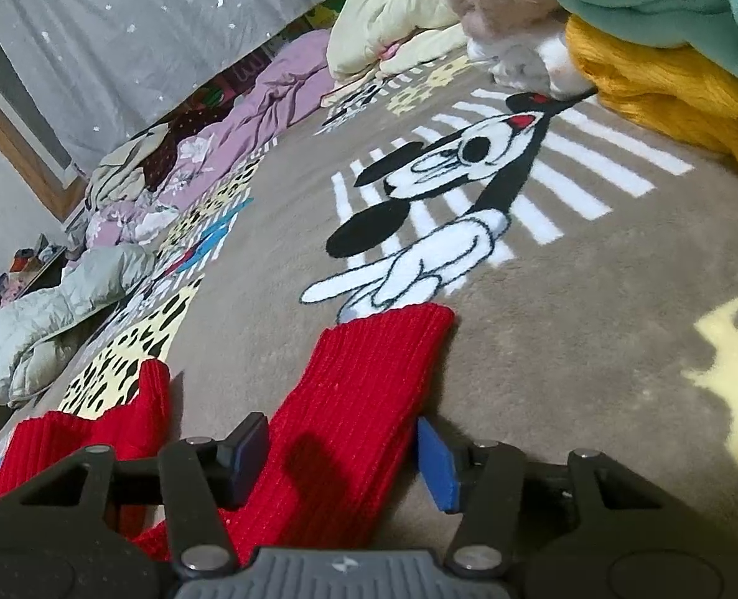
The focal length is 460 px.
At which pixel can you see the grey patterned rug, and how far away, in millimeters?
[565, 367], 133 millimeters

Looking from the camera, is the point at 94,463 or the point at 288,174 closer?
the point at 94,463

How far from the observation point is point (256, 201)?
0.627 m

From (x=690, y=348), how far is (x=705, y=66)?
0.322 ft

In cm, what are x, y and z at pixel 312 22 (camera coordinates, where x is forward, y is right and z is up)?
(132.4, -17.5, 91.6)

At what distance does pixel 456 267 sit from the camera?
208mm

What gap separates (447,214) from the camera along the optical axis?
9.88 inches

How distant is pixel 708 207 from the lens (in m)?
0.136

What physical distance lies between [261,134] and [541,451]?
111.6 cm

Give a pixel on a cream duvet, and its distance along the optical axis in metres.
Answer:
[403,6], 0.683 metres

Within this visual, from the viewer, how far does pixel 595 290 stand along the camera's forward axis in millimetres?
147

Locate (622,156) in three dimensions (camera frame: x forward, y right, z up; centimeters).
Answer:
(19.1, 12.2, 6.9)

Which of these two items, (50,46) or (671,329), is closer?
(671,329)

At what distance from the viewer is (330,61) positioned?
3.041 ft

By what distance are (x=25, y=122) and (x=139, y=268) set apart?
134.2 cm

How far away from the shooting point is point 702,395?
96 millimetres

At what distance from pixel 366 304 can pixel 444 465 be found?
0.451 feet

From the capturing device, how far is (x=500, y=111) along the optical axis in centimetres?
31.8

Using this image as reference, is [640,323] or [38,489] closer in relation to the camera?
[38,489]
